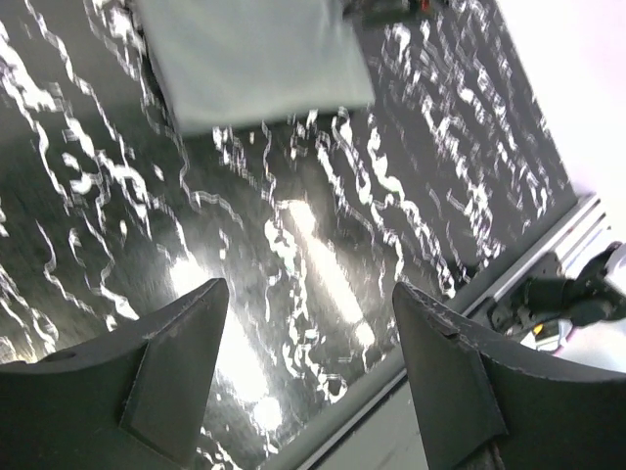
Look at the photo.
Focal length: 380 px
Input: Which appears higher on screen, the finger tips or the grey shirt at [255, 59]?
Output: the grey shirt at [255, 59]
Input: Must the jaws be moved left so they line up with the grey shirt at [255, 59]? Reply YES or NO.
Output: YES
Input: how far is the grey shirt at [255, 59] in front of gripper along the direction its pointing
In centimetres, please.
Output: 29.8 cm
